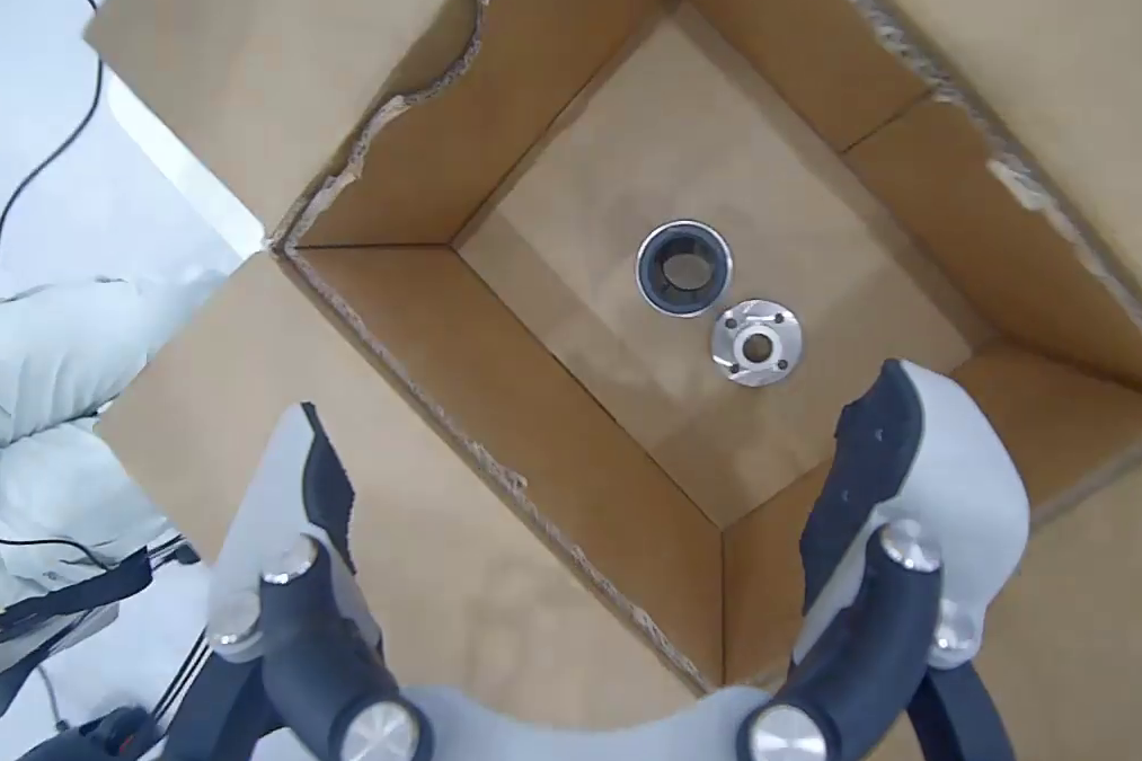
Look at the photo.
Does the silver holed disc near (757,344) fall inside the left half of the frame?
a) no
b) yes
a) no
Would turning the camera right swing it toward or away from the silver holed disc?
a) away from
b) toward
b) toward
